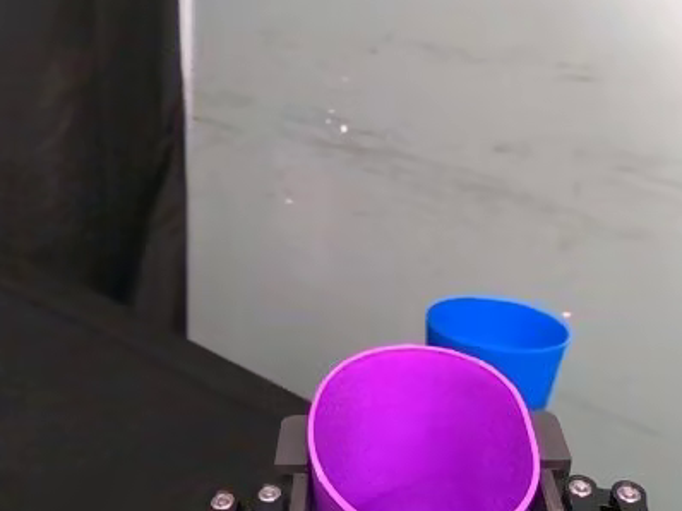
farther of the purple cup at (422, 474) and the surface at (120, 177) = the surface at (120, 177)
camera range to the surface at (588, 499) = 0.139 m
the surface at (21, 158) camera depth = 0.853 m
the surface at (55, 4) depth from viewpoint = 0.826 m
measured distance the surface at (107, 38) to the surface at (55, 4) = 0.079 m
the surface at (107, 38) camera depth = 0.889 m
